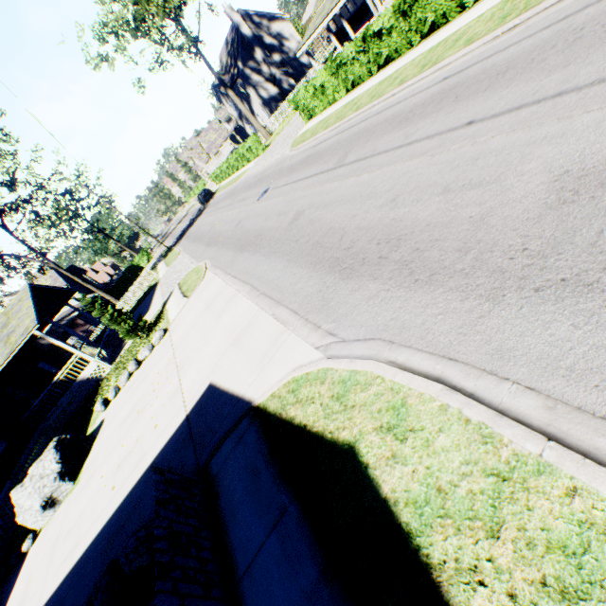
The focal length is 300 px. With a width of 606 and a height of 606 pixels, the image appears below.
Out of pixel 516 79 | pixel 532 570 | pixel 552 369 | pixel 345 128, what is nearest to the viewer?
pixel 532 570

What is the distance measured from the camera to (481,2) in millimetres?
10000

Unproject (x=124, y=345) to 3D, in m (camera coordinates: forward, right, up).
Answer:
(20.69, -12.19, -2.88)

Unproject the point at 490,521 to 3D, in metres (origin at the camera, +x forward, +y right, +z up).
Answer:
(2.36, 1.46, -1.70)

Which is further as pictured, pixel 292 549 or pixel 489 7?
pixel 489 7

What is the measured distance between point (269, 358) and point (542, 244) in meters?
4.77

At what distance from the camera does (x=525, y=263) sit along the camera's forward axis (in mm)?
3551

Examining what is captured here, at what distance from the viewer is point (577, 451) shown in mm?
2342

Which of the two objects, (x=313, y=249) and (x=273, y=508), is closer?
(x=273, y=508)

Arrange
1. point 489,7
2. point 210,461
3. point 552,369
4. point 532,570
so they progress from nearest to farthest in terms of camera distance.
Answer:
point 532,570 < point 552,369 < point 210,461 < point 489,7

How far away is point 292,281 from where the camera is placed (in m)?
7.71

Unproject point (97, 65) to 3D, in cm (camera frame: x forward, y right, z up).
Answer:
(3134, -2130, 2454)

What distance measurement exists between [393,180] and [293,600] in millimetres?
7455

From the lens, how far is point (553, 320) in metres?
2.99

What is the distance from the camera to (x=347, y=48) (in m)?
14.7

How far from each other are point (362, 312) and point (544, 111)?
433cm

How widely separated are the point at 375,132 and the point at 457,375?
30.8 feet

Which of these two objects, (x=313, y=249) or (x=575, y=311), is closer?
(x=575, y=311)

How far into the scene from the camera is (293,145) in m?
19.8

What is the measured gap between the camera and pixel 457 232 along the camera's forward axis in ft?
15.1

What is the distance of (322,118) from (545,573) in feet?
67.1

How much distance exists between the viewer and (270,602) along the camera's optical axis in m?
3.19

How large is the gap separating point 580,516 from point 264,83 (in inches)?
1932
